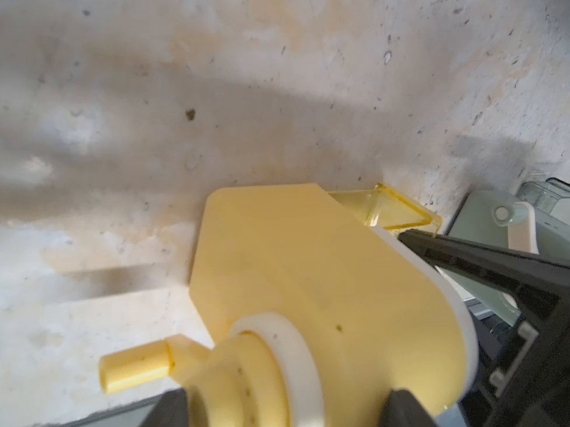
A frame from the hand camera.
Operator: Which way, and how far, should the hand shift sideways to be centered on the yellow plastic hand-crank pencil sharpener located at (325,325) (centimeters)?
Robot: right: 1.4
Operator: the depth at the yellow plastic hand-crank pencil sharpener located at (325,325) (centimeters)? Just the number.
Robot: 9.5
